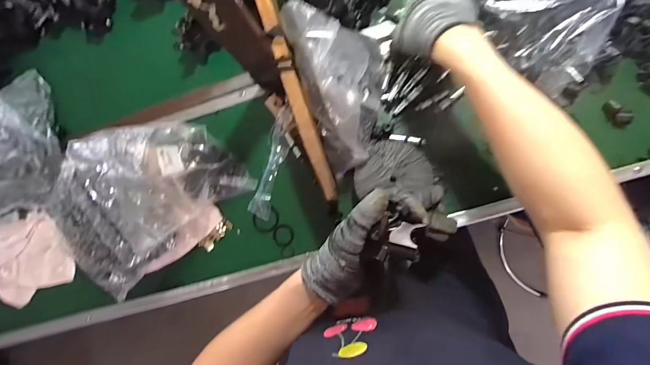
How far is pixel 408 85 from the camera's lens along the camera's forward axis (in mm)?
441

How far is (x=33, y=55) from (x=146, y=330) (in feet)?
2.67

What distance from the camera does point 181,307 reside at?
1046 millimetres

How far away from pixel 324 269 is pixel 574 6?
430 mm

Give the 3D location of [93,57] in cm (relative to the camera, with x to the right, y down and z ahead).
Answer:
(-38.4, -20.7, 53.4)

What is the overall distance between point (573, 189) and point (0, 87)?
740mm

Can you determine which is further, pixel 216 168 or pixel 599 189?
pixel 216 168

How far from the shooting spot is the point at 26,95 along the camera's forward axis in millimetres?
481

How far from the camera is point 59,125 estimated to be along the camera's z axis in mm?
497

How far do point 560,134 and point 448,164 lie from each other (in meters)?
0.16

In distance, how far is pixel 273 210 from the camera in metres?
0.46

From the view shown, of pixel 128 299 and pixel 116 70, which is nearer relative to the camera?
pixel 128 299

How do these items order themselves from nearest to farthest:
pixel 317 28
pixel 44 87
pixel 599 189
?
pixel 599 189 < pixel 317 28 < pixel 44 87

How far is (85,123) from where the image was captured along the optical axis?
532 millimetres

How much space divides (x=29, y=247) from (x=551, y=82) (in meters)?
0.75

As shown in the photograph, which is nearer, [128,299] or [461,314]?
[461,314]

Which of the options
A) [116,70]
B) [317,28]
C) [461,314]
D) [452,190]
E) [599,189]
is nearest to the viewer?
[599,189]

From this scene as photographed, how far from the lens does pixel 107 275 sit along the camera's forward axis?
1.394 ft

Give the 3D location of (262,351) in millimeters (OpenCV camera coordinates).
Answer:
(-63, 169, 323)

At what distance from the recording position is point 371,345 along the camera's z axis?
281 millimetres

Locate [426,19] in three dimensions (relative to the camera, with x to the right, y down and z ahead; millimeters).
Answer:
(110, -177, 349)

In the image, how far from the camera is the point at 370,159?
0.42 metres

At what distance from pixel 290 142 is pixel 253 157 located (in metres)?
0.06
